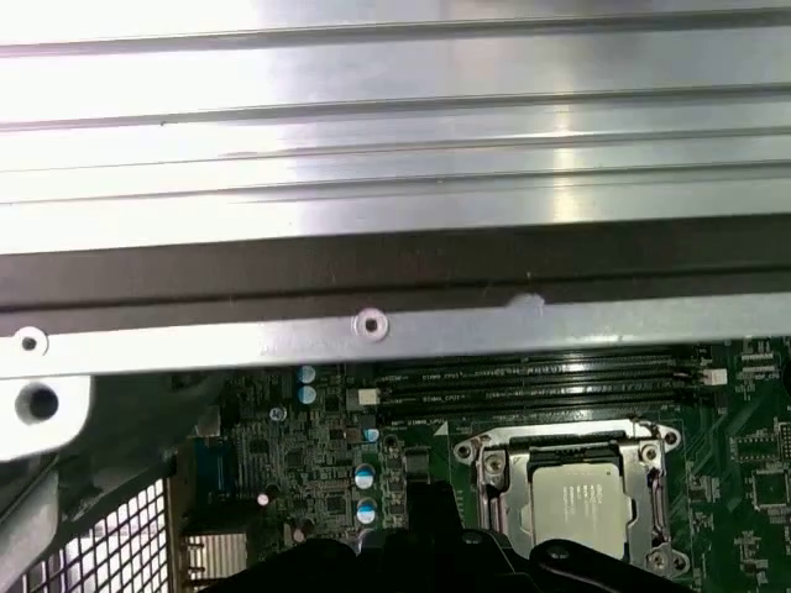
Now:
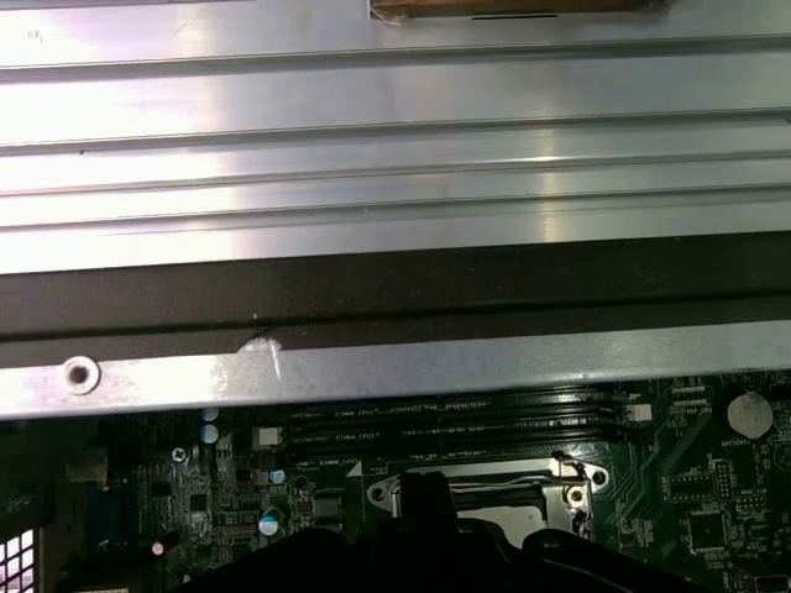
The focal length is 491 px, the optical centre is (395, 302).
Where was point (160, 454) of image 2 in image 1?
[257, 413]
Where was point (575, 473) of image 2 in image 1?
[649, 434]
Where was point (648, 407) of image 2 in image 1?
[724, 371]
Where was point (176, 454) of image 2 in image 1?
[273, 413]
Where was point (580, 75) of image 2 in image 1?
[654, 48]
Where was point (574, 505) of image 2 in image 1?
[648, 463]
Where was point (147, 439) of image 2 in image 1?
[245, 399]
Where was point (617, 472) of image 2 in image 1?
[687, 433]
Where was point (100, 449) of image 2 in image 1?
[215, 407]
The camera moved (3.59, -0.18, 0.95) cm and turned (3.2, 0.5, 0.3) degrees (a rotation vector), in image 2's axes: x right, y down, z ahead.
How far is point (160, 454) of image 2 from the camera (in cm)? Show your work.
Same point in image 1: (257, 413)
Lens distortion: small
Corrected for the turn = (257, 413) rotated by (-3.2, -0.5, -0.3) degrees = (251, 443)
Shift in x = 251 − 160 = 91 px
Pixels from centre = 251 − 395 = -144 px
Depth = (focal length × move right − pixels from centre × move ahead) ÷ shift = (491 × 3.59 − (-144) × 0.95) ÷ 91 = (1762.69 − (-136.8)) ÷ 91 = 1899.49 ÷ 91 = 20.9 cm
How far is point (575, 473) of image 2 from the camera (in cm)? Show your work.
Same point in image 1: (649, 434)
Lens distortion: small
Corrected for the turn = (649, 434) rotated by (-3.2, -0.5, -0.3) degrees = (649, 462)
Shift in x = 649 − 575 = 74 px
Pixels from centre = 649 − 395 = 254 px
Depth = (focal length × move right − pixels from centre × move ahead) ÷ shift = (491 × 3.59 − 254 × 0.95) ÷ 74 = (1762.69 − 241.3) ÷ 74 = 1521.39 ÷ 74 = 20.6 cm
